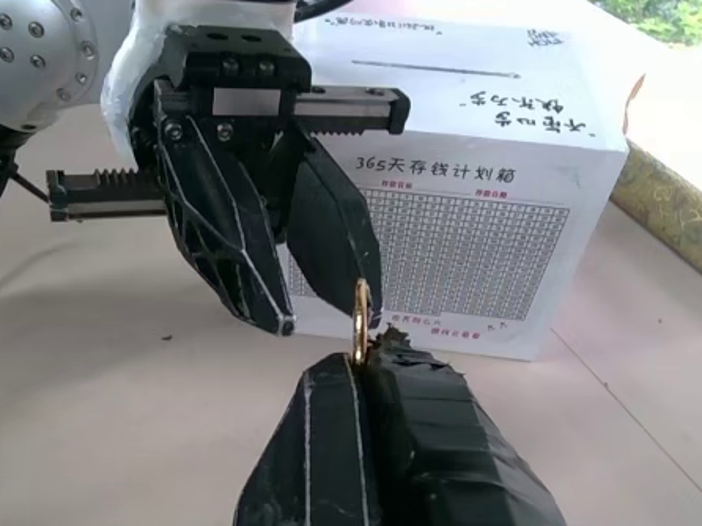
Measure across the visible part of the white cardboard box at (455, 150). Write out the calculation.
True span ≈ 20.5 cm
Edges: (439, 348), (466, 26)
Apparent span = sqrt((466 - 439)^2 + (348 - 26)^2) = 323 px
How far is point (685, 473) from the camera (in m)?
0.34
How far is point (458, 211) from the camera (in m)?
0.35
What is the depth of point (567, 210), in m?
0.34
